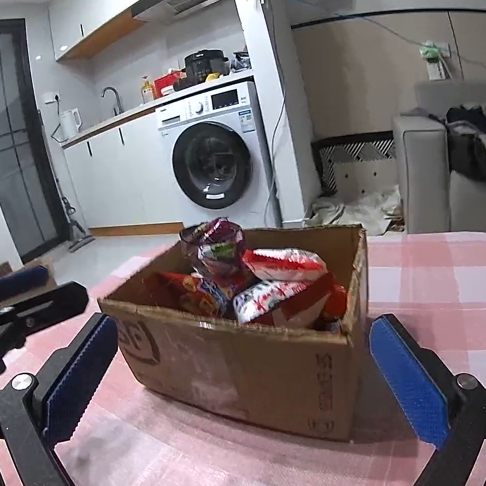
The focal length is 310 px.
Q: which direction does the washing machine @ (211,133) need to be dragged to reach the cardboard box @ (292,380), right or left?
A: right
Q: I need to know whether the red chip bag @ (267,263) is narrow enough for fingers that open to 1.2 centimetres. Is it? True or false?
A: false
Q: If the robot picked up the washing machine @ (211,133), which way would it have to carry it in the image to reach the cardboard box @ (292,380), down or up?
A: down
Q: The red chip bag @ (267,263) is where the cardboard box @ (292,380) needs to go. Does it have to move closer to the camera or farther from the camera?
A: farther
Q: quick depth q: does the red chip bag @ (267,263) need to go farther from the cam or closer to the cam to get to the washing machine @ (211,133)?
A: farther
